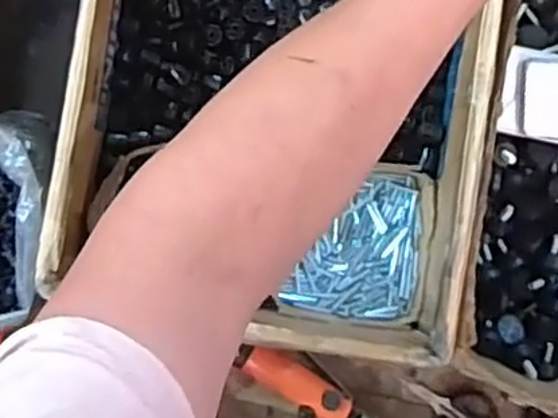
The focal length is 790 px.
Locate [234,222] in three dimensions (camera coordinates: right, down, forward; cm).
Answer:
(-2.2, 0.6, 37.6)

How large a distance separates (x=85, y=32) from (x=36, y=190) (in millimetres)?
142

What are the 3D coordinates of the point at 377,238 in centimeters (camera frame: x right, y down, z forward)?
(9.4, 2.7, 79.1)

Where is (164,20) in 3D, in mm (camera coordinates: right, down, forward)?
(-114, -187, 764)

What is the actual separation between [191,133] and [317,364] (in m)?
0.505

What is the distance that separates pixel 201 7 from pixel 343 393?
1.373ft

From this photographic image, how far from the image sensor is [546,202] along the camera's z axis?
0.790 meters

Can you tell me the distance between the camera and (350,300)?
775 mm

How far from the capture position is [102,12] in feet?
2.203

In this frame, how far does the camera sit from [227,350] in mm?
388

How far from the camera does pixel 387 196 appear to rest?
0.796m

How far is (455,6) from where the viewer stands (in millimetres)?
423

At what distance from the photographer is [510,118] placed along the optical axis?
765 millimetres

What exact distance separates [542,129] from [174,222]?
19.62 inches

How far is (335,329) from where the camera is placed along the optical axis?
76.6 centimetres

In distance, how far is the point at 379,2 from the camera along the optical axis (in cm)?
40.2
